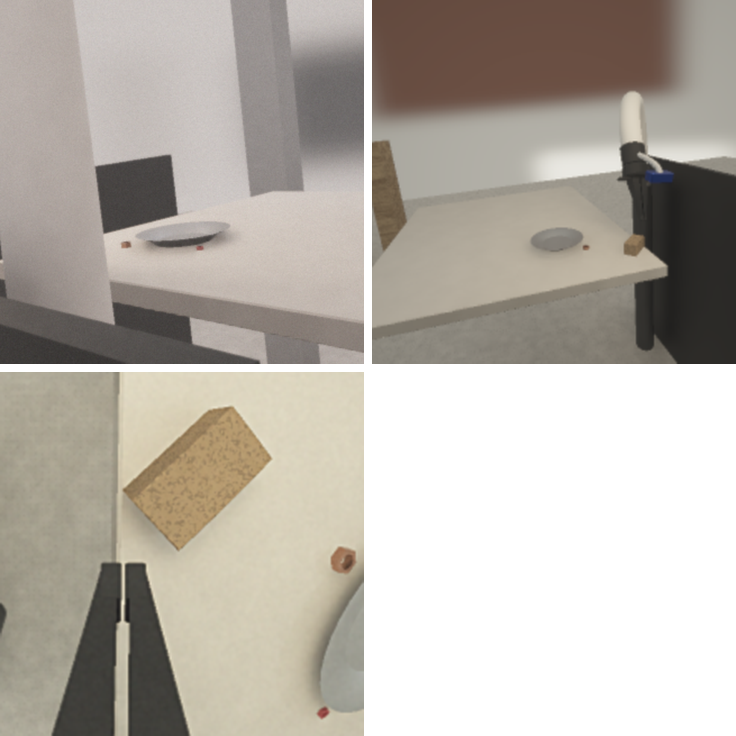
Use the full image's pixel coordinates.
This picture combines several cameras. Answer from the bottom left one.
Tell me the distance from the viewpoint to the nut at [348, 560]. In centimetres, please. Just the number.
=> 23.9
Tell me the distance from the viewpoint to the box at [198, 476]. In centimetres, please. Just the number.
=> 15.8
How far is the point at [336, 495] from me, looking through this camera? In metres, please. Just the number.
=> 0.224
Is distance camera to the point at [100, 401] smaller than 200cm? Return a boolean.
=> True
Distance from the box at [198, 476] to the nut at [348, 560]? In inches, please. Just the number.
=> 5.5
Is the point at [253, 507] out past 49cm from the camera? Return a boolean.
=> False
